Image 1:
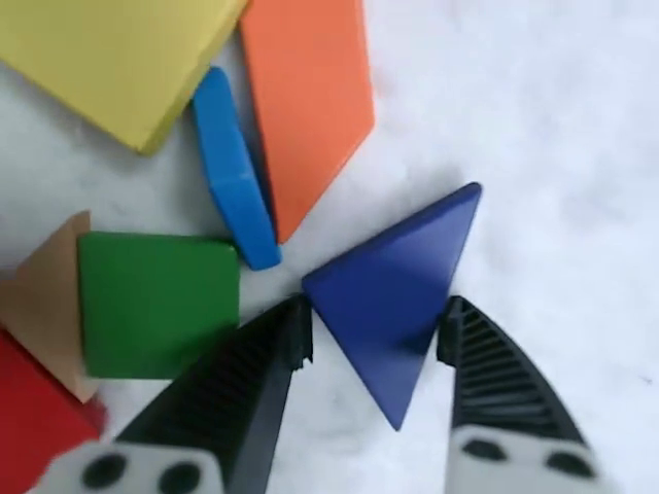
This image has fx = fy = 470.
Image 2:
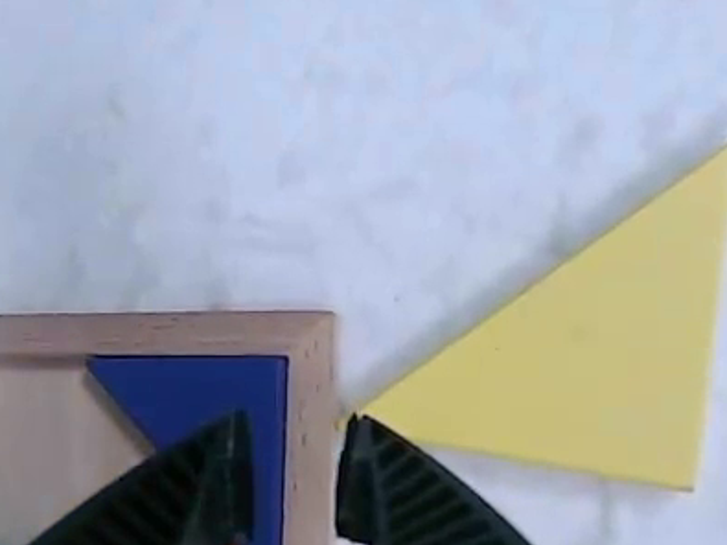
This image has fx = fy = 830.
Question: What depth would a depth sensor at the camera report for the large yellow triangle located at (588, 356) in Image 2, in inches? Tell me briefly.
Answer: The large yellow triangle located at (588, 356) in Image 2 sits about 6.8 in away.

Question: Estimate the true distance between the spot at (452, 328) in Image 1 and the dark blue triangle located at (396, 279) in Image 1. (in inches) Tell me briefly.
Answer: It's about 0.7 in.

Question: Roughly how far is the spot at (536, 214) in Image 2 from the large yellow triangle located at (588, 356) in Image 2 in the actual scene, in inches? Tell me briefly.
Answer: Roughly 1.3 in.

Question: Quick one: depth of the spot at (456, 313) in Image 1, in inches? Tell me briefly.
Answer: 4.4 in, roughly.

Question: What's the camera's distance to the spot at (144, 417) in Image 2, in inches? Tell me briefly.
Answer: I'd say 7.2 in.

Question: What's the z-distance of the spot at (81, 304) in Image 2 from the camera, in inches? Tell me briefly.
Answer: About 7.9 in from the camera.

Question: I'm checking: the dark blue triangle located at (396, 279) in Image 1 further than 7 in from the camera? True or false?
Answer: False

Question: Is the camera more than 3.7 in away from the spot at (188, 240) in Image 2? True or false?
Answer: True

